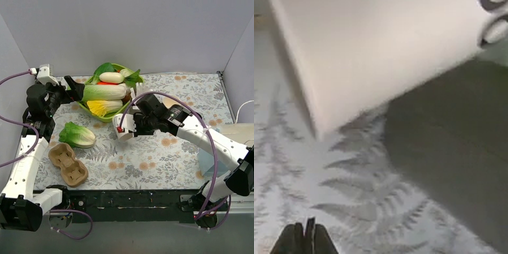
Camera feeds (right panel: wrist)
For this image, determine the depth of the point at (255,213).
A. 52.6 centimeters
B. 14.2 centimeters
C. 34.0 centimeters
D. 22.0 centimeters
C
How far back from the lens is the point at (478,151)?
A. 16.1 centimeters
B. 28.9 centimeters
B
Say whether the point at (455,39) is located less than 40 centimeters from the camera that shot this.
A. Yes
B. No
A
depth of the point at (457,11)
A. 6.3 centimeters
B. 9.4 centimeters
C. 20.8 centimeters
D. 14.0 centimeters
C
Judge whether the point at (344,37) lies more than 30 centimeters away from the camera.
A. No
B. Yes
A
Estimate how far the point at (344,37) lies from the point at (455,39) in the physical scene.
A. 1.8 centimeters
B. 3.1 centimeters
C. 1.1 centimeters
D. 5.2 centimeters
D
